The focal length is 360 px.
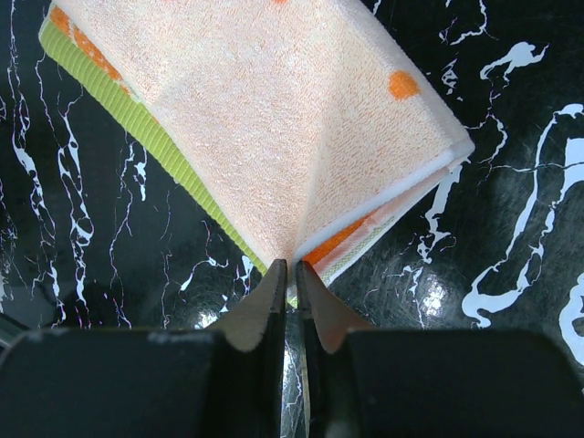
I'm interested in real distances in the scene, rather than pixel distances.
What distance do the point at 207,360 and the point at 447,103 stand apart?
15.5cm

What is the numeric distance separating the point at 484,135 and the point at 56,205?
0.31 meters

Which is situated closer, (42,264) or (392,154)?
(392,154)

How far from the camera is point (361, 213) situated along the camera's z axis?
5.93 inches

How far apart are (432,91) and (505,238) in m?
0.07

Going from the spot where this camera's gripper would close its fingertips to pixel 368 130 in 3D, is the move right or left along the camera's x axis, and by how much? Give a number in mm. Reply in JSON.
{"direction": "right", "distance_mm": 31}

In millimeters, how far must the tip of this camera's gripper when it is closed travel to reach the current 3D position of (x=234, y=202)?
46

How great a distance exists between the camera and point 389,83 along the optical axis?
0.465 feet

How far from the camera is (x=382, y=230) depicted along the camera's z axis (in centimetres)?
17.2

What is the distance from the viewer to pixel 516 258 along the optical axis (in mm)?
161

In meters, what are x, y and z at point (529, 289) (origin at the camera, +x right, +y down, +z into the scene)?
(0.107, 0.031, 0.162)

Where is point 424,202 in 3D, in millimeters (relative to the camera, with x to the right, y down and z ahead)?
(62, -10, 171)

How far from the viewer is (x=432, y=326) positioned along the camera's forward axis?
185 millimetres

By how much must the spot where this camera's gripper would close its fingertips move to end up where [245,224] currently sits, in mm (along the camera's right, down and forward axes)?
(-22, -18, 20)

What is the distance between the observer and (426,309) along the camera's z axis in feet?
0.60

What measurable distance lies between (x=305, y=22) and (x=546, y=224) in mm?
136

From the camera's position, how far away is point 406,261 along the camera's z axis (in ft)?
0.60

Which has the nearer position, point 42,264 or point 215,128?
point 215,128

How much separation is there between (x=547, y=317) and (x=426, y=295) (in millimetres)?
53

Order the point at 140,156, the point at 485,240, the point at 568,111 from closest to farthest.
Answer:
the point at 568,111 → the point at 485,240 → the point at 140,156

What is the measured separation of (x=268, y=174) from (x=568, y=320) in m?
0.15

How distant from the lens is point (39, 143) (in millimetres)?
276

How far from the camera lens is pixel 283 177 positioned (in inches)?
6.32

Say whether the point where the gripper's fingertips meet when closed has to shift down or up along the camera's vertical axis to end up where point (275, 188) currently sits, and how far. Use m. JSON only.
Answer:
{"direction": "up", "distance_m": 0.035}

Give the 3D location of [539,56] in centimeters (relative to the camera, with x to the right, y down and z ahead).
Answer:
(9.7, -6.6, 14.0)

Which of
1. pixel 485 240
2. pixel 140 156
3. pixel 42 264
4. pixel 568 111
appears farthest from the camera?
pixel 42 264

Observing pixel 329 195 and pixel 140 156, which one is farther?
pixel 140 156
